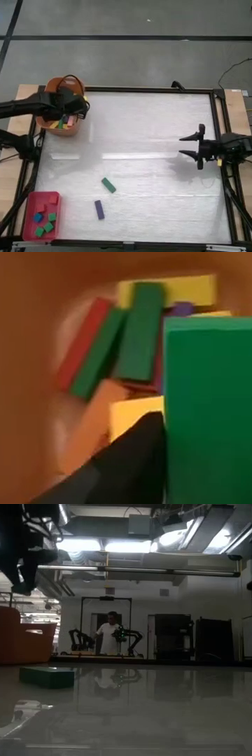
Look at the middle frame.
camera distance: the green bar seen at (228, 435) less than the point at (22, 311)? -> yes
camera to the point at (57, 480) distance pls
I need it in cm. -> Around 31.0cm.
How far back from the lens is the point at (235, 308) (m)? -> Looks like 0.296m.
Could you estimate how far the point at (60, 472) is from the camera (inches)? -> 12.2in or so.
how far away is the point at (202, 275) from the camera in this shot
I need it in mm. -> Somewhere near 311mm.
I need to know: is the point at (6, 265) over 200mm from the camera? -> yes
